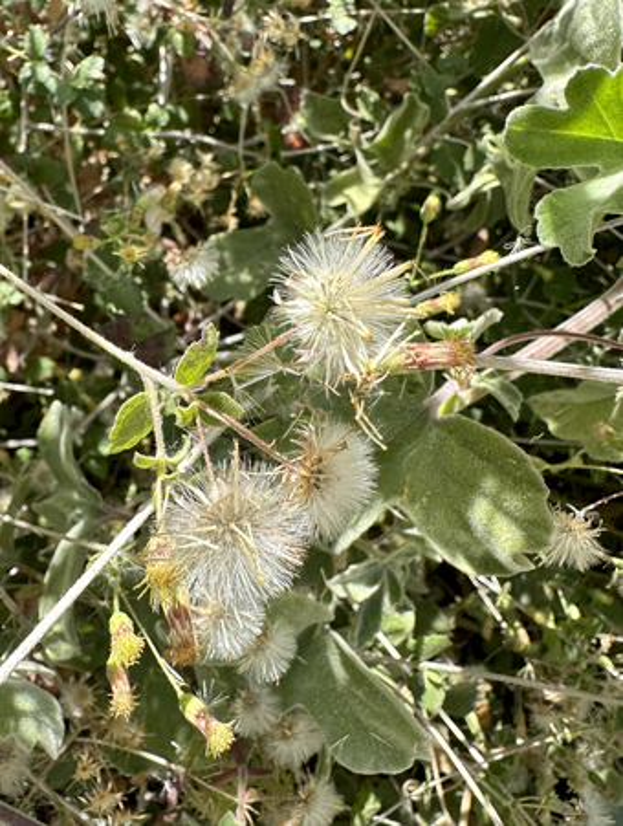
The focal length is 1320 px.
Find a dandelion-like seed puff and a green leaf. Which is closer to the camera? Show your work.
Dandelion-like seed puff: pixel (341, 299), depth ≈ 16.5 cm
Green leaf: pixel (469, 495), depth ≈ 19.1 cm
Compare the depths: 16.5 < 19.1
Answer: dandelion-like seed puff
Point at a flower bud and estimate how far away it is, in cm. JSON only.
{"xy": [438, 356], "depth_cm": 16.4}
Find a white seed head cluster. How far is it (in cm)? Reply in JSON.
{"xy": [233, 550], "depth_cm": 17.0}
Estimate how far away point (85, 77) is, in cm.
22.9
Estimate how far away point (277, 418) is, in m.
0.197
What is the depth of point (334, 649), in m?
0.213
